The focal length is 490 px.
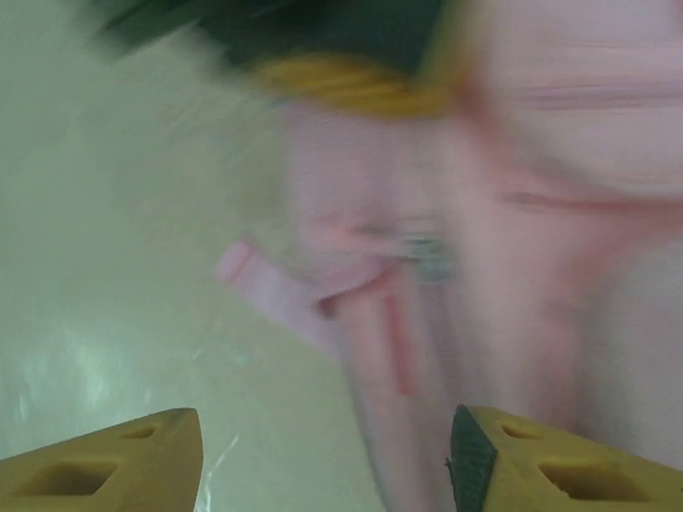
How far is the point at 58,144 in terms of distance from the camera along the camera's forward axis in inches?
10.64

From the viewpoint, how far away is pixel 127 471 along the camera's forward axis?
67mm

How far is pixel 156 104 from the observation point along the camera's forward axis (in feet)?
0.92

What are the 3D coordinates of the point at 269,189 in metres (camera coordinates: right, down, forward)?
(-0.039, -0.036, 0.265)

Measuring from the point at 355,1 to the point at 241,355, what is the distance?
0.587 ft

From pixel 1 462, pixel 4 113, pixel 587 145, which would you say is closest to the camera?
pixel 1 462

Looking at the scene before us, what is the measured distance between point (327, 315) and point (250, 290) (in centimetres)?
4.1

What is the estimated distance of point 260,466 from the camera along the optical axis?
226 millimetres

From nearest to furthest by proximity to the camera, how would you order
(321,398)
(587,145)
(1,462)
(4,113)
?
(1,462) → (587,145) → (321,398) → (4,113)

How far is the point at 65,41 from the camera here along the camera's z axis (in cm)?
29.0

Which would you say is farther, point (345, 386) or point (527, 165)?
point (345, 386)

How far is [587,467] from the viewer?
0.239 ft

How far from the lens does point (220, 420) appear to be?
0.757 ft

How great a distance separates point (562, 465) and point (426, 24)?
97 millimetres

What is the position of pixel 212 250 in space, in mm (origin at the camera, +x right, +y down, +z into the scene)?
(-67, -3, 255)

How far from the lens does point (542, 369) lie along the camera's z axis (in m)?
0.16

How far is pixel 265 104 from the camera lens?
0.919 ft

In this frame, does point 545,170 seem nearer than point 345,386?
Yes

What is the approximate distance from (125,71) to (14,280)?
134 millimetres

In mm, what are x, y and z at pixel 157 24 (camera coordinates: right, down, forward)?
(-42, -53, 110)

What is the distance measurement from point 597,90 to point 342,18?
11.5cm

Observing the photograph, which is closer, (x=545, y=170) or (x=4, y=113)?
(x=545, y=170)
